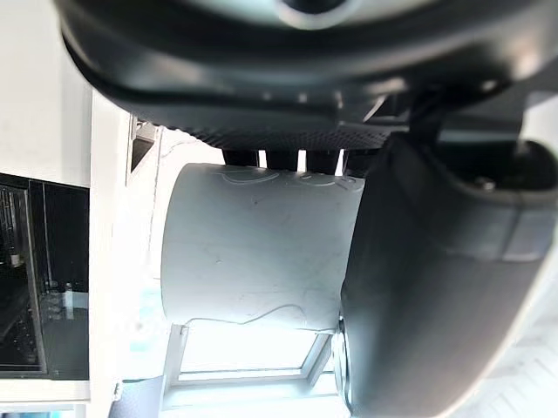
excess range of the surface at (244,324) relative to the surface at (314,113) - 0.033 m
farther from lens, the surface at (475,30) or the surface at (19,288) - The surface at (19,288)
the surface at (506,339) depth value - 0.048 m
